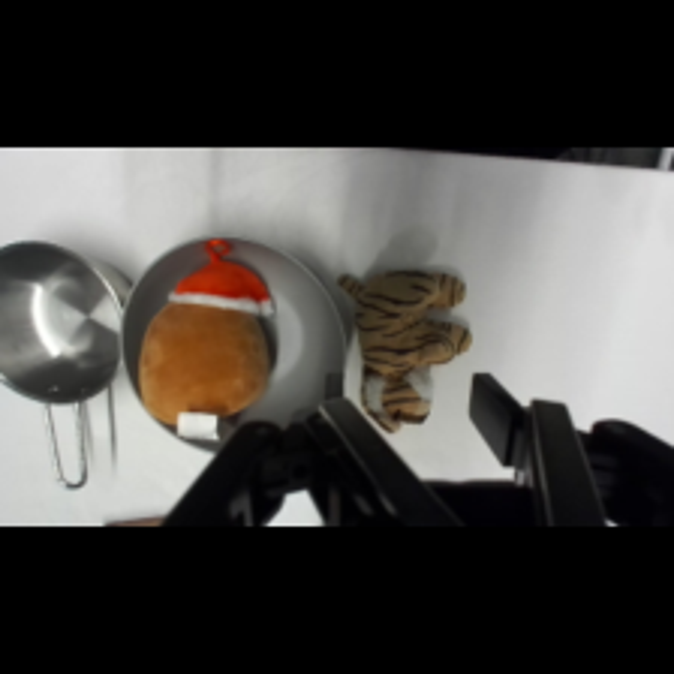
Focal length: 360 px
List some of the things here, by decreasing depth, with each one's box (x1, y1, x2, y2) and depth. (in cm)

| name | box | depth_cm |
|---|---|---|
| stainless steel saucepan | [0, 244, 129, 490] | 34.1 |
| gray plate | [123, 238, 346, 439] | 33.4 |
| tiger plush toy | [340, 271, 472, 433] | 27.5 |
| brown plush toy | [141, 241, 274, 427] | 26.1 |

